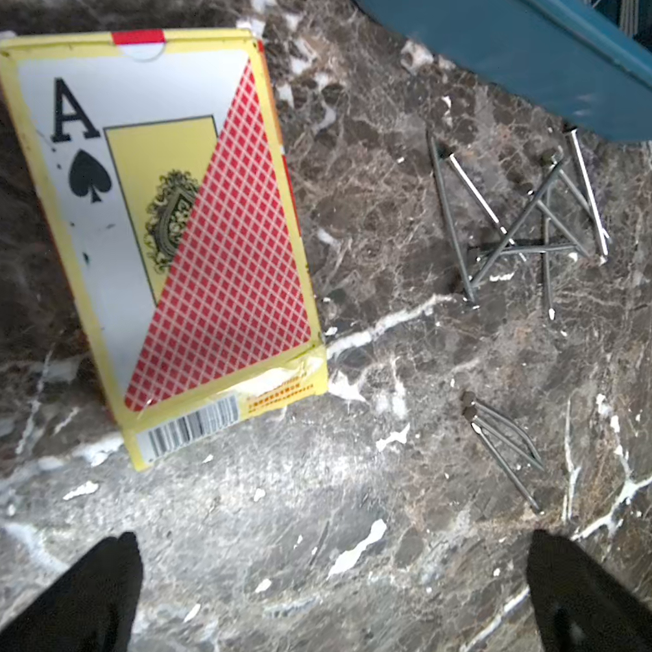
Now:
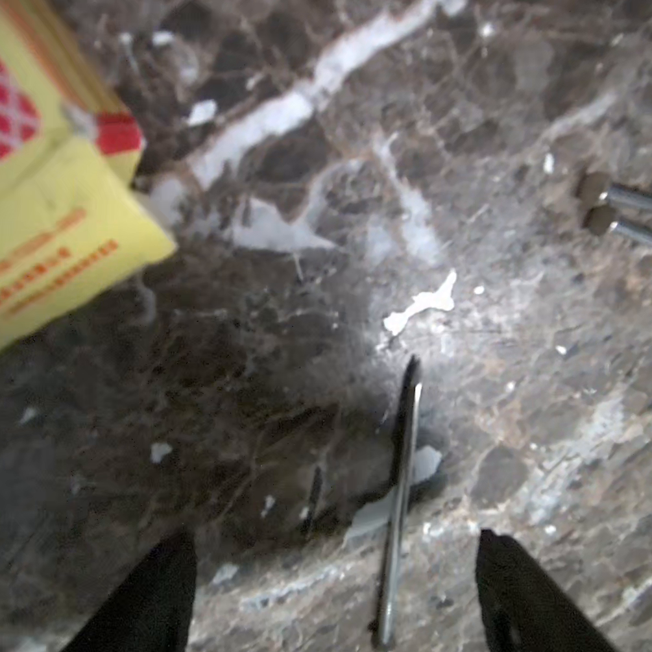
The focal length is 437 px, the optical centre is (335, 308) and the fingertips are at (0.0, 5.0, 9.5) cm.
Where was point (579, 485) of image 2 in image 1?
[446, 562]
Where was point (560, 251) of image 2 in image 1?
[452, 424]
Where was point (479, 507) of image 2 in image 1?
[397, 565]
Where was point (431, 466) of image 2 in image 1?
[380, 533]
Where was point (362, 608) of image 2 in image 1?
[326, 629]
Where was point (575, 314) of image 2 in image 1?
[454, 458]
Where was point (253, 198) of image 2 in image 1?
[339, 371]
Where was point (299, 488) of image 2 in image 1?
[316, 533]
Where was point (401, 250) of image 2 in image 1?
[391, 409]
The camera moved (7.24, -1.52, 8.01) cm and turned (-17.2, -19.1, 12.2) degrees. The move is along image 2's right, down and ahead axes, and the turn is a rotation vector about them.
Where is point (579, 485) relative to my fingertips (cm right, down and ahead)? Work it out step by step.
In image 1: (446, 562)
Lens distortion: small, but non-square pixels can throw off triangulation
Depth ≈ 12.1 cm
Right of the camera ≈ 6.8 cm
Down from the camera ≈ 4.6 cm
From the fingertips = (right, down, depth) - fingertips = (6.8, 4.6, 12.1) - (0.0, 5.0, 9.5) = (6.8, -0.4, 2.6) cm
Between the fingers? no
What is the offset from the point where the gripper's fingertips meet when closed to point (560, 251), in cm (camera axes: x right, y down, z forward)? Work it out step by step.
In image 1: (452, 424)
Lens distortion: small
With the camera's turn undone = (452, 424) rotated by (17.2, 19.1, -12.2) degrees = (636, 250)
Shift in x = 636 - 560 = 76 px
Pixels from centre = 636 - 335 = 301 px
Depth = (focal length × move right - pixels from centre × move ahead) / shift = (437 × 7.24 - 301 × 8.01) / 76 = (3163.88 - 2411.01) / 76 = 752.87 / 76 = 9.9 cm
Right of the camera = (x - centre x) × depth / focal length = (560 - 335) × 9.9 / 437 = 5.1 cm
Down from the camera = (y - centre y) × depth / focal length = (251 - 308) × 9.9 / 437 = -1.3 cm
From the fingertips = (right, down, depth) - fingertips = (5.1, -1.3, 9.9) - (0.0, 5.0, 9.5) = (5.1, -6.3, 0.4) cm
Between the fingers? no
